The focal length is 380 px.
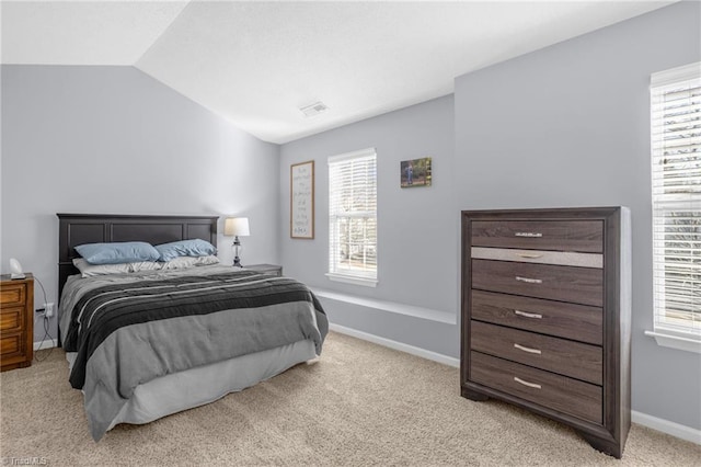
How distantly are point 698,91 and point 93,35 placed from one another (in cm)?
434

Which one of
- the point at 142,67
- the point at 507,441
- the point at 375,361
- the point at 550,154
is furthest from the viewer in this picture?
the point at 142,67

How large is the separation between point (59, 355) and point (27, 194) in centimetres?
151

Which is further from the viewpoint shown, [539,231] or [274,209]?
[274,209]

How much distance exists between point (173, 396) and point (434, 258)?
2356 mm

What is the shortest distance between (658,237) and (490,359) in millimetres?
1207

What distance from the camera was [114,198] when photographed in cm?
403

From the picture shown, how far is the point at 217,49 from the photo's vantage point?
3.32 metres

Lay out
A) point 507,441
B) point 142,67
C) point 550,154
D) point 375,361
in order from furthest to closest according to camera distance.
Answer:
1. point 142,67
2. point 375,361
3. point 550,154
4. point 507,441

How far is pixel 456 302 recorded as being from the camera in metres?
3.38

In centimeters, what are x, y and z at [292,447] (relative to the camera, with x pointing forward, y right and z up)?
(199, -30, -112)

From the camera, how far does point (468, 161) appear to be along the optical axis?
3.09 meters

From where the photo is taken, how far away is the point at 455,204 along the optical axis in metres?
3.18

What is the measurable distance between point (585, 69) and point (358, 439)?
265cm

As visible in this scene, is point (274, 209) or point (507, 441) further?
point (274, 209)

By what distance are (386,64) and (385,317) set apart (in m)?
2.26

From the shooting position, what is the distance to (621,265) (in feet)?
6.40

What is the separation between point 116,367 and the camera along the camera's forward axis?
2.09 metres

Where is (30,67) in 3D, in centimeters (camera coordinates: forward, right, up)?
(354, -298, 154)

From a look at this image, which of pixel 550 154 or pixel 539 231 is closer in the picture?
pixel 539 231

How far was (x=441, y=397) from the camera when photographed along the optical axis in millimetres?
2574

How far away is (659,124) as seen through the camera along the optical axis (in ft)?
7.25

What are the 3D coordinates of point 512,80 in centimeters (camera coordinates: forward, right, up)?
(281, 120, 113)
